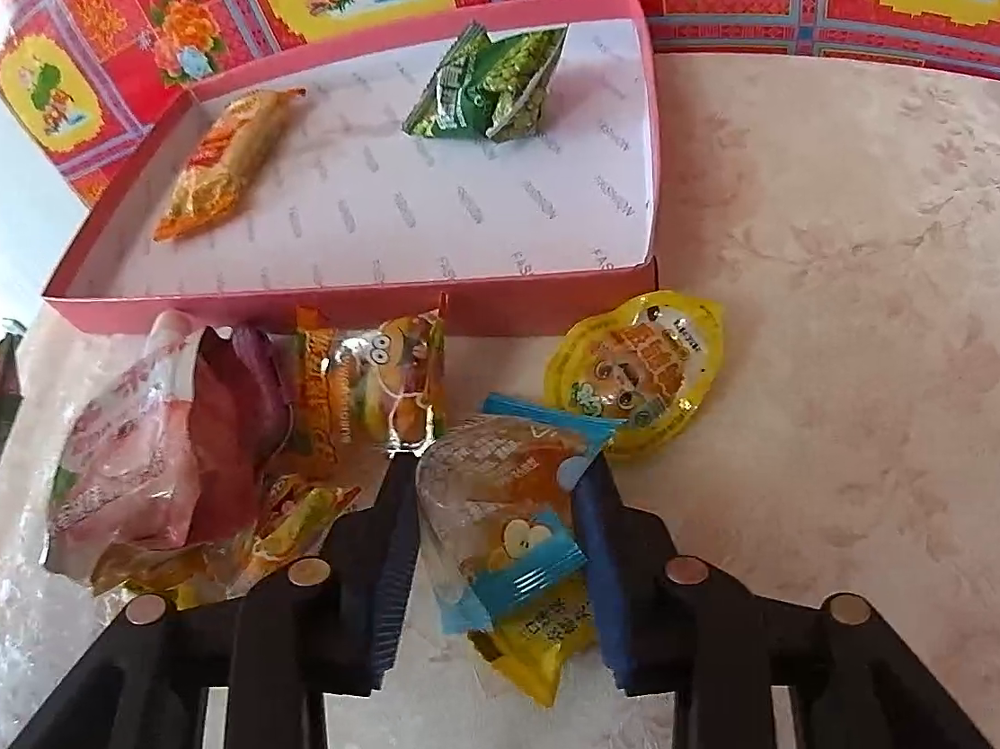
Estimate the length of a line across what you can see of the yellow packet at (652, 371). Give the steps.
Actual size ~ 3.6 cm
Endpoints: (589, 318), (696, 408)
Apparent size = sqrt((696 - 589)**2 + (408 - 318)**2) = 140 px
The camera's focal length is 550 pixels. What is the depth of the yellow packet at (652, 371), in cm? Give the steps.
Depth = focal length * actual size / apparent size = 550 * 3.6 / 140 = 14.1 cm
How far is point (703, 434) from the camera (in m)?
0.137
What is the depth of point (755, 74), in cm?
21.9
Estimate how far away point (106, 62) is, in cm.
28.1
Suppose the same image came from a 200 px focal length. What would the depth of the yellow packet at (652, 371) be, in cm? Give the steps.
Depth = focal length * actual size / apparent size = 200 * 3.6 / 140 = 5.1 cm
